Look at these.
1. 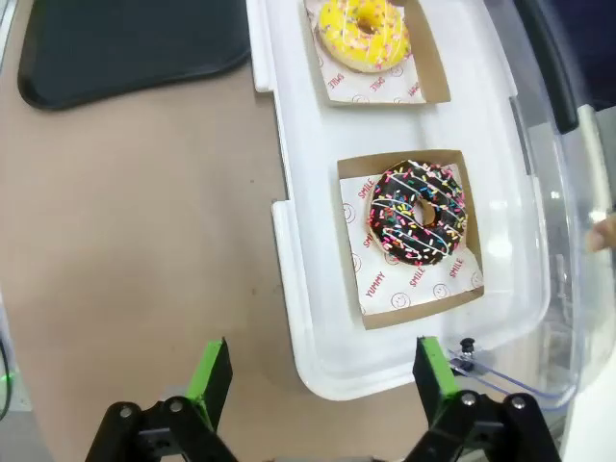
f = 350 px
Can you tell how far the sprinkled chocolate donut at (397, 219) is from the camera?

278 mm.

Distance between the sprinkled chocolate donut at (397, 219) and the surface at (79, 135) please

301 mm.

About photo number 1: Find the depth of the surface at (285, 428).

301 mm.

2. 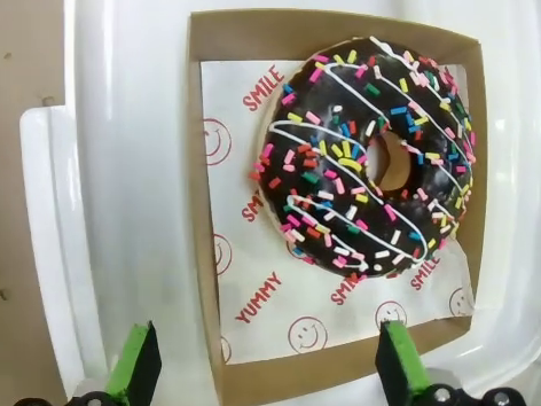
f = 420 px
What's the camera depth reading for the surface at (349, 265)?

149 mm.

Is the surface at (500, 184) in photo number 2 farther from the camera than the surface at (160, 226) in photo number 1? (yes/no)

No.

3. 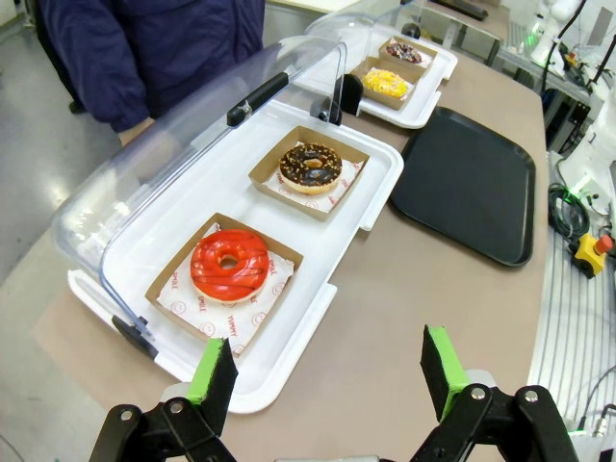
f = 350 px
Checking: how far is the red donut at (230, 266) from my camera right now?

399 mm.

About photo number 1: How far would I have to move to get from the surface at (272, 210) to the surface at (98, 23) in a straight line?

285 mm.

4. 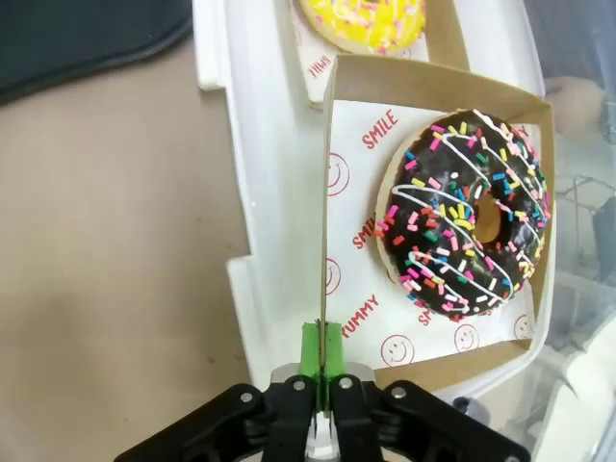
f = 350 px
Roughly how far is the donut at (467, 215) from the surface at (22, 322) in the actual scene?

280 mm.

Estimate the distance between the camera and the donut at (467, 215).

122 mm.

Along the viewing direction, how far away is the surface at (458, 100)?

136 mm.

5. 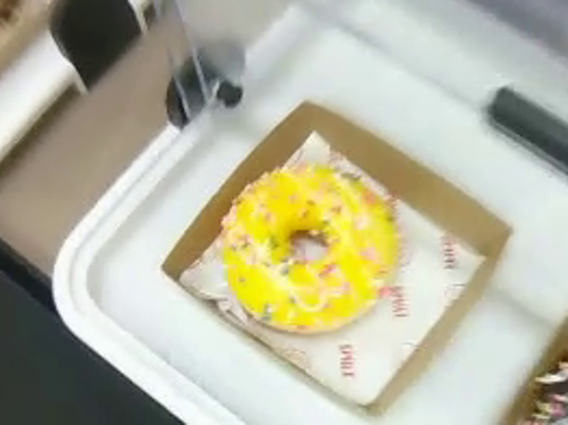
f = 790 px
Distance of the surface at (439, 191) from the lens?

421 mm.

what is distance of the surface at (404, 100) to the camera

478 mm.

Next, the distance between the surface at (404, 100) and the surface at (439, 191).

82 mm.

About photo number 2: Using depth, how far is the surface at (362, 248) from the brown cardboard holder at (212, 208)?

59 mm.

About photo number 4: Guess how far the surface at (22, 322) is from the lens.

182 mm.

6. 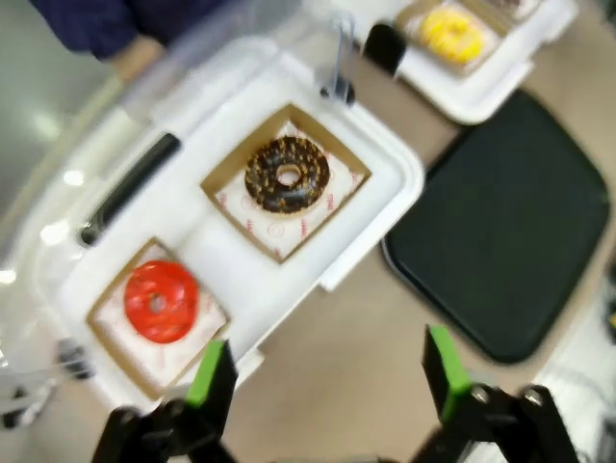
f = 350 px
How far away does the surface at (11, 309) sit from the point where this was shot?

197 mm.

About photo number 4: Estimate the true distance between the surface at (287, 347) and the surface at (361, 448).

163 mm.

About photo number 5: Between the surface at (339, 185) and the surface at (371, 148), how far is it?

35 mm.

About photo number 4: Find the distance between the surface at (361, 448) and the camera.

72 mm.

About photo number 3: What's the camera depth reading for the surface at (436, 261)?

465 mm.

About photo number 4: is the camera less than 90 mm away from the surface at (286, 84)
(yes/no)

No.

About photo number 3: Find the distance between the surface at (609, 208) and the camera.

720 mm.

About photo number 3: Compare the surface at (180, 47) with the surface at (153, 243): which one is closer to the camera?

The surface at (153, 243).

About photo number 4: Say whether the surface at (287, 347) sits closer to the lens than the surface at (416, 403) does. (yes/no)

No.

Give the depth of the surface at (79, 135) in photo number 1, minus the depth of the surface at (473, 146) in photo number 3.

-361 mm.

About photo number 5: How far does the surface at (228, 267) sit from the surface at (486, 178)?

162 mm.

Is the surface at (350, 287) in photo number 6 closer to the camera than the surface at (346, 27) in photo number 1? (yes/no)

No.

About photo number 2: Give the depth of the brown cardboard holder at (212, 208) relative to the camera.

158 mm.

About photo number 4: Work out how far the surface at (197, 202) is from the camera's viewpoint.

210 mm.

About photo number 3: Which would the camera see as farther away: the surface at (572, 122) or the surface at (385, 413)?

The surface at (572, 122).

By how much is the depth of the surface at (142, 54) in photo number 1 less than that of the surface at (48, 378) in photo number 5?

148 mm.

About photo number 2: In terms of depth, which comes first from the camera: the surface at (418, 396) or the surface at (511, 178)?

The surface at (418, 396).

